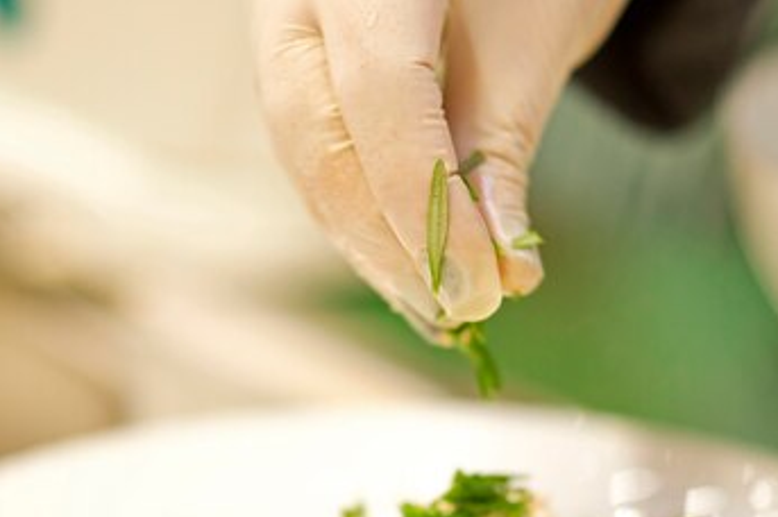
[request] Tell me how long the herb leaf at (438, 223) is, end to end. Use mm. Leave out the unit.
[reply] 27
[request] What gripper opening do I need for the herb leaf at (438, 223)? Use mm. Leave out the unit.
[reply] 5
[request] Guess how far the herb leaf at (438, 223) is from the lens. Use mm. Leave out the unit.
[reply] 634
